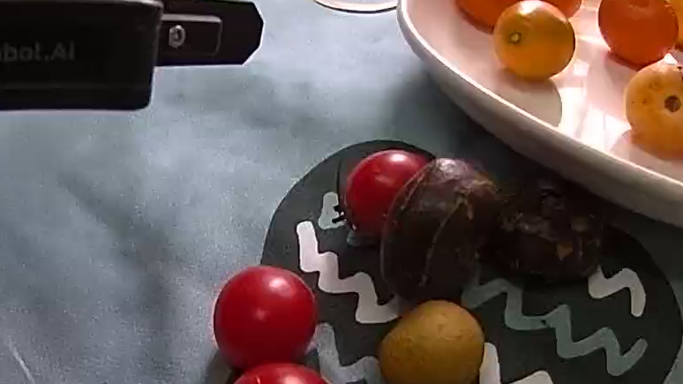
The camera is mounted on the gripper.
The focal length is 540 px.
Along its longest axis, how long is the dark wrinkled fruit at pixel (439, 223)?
about 0.042 metres

